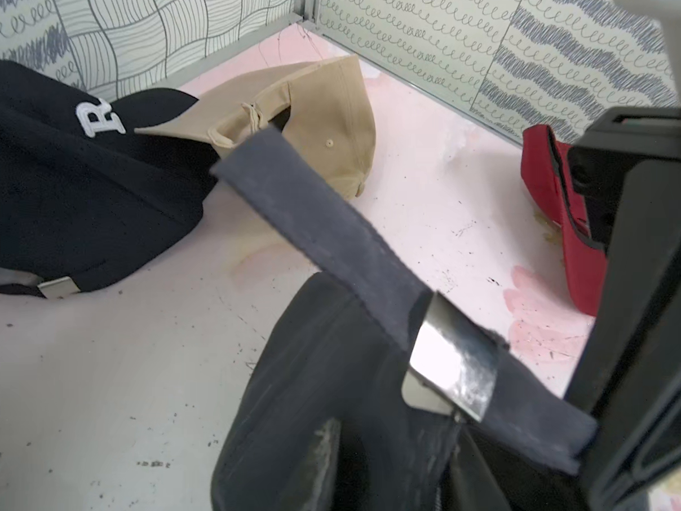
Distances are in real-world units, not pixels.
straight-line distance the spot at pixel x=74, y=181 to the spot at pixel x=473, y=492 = 33 centimeters
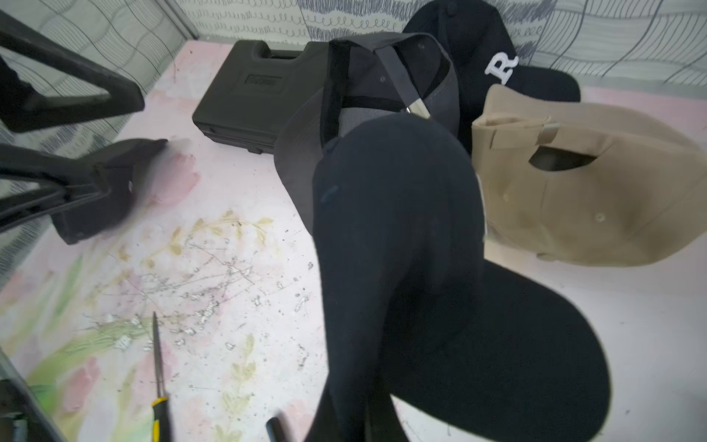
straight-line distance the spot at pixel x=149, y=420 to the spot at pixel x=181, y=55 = 73 centimeters
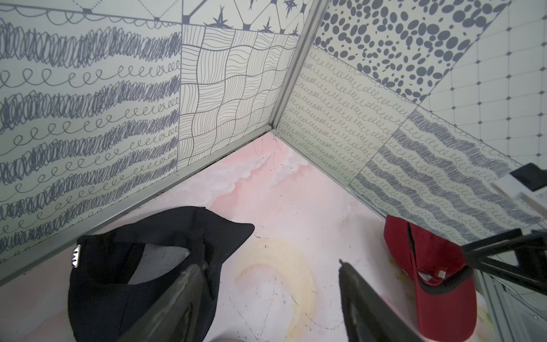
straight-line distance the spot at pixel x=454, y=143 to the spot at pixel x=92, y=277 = 73 centimeters
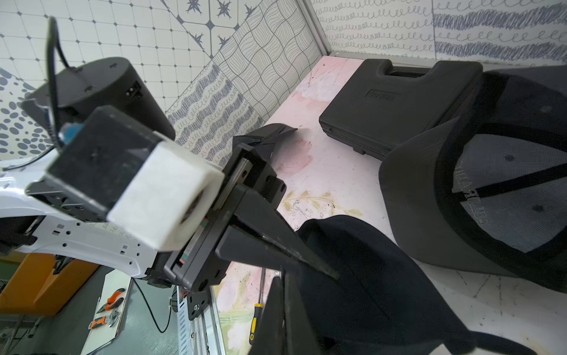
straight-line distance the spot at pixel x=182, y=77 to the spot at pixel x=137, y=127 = 63 centimeters
